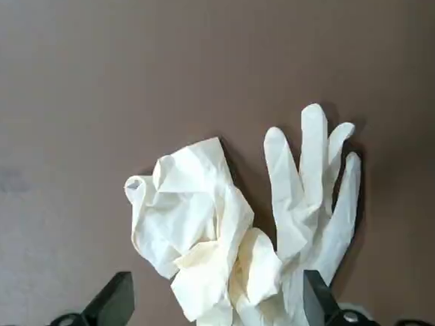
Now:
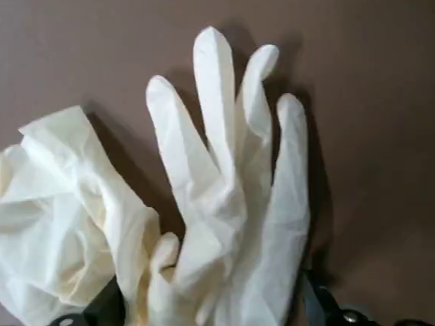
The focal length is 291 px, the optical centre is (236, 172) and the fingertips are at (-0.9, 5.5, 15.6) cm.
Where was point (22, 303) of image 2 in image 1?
[162, 257]
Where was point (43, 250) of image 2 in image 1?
[181, 226]
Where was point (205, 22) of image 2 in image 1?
[311, 99]
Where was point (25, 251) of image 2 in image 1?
[169, 225]
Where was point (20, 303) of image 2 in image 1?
[161, 257]
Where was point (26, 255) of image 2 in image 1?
[171, 227]
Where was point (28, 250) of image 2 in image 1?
[172, 225]
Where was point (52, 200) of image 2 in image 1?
[192, 195]
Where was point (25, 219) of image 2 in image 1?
[170, 205]
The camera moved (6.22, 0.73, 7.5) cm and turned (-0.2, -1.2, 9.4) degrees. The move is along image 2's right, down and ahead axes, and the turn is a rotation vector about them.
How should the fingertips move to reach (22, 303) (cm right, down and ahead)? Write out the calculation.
Match in image 1: (162, 257)
Lens distortion: small
Without the rotation = (162, 257) rotated by (0.2, 1.2, -9.4) degrees = (183, 266)
Shift in x = 183 - 22 = 161 px
Pixels from centre = 183 - 236 = -53 px
Depth = (focal length * move right - pixels from centre * move ahead) / shift = (291 * 6.22 - (-53) * 7.5) / 161 = (1810.02 - (-397.5)) / 161 = 2207.52 / 161 = 13.7 cm
Right of the camera = (x - centre x) * depth / focal length = (22 - 236) * 13.7 / 291 = -10.1 cm
Down from the camera = (y - centre y) * depth / focal length = (303 - 172) * 13.7 / 291 = 6.2 cm
From the fingertips = (right, down, depth) - fingertips = (-10.1, 6.2, 13.7) - (-0.9, 5.5, 15.6) = (-9.2, 0.7, -1.9) cm
Between the fingers? no
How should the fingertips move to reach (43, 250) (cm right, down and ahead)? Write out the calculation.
Match in image 1: (181, 226)
Lens distortion: small
Without the rotation = (181, 226) rotated by (0.2, 1.2, -9.4) degrees = (197, 232)
Shift in x = 197 - 43 = 154 px
Pixels from centre = 197 - 236 = -39 px
Depth = (focal length * move right - pixels from centre * move ahead) / shift = (291 * 6.22 - (-39) * 7.5) / 154 = (1810.02 - (-292.5)) / 154 = 2102.52 / 154 = 13.7 cm
Right of the camera = (x - centre x) * depth / focal length = (43 - 236) * 13.7 / 291 = -9.1 cm
Down from the camera = (y - centre y) * depth / focal length = (250 - 172) * 13.7 / 291 = 3.7 cm
From the fingertips = (right, down, depth) - fingertips = (-9.1, 3.7, 13.7) - (-0.9, 5.5, 15.6) = (-8.2, -1.8, -1.9) cm
Between the fingers? no
